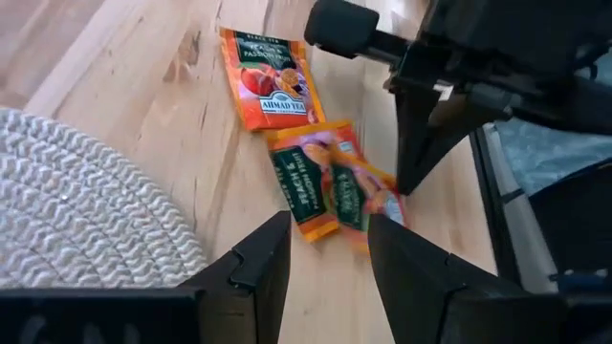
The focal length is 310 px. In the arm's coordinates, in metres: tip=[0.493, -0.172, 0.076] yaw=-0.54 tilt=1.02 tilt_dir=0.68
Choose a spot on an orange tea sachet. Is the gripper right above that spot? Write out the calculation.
Orange tea sachet: pixel (266, 65)
Going straight down, the gripper lands at: (273, 269)
Offset right in the image ≈ -0.018 m
Offset up in the image ≈ 0.131 m
Image right, in the arm's axes = (cos(yaw), sin(yaw)) = (cos(-0.54), sin(-0.54)) = (0.858, -0.514)
Image up, in the arm's axes = (-sin(yaw), cos(yaw)) = (0.514, 0.858)
Move = offset right * image right + offset up * image up = -0.018 * (0.858, -0.514) + 0.131 * (0.514, 0.858) = (0.052, 0.122) m
Goal = tip + move = (0.493, -0.172) + (0.052, 0.122) = (0.545, -0.050) m
Distance to move = sqrt(0.052^2 + 0.122^2) = 0.133 m
Lined up (within 0.02 m)? 0.133 >= 0.02, so no
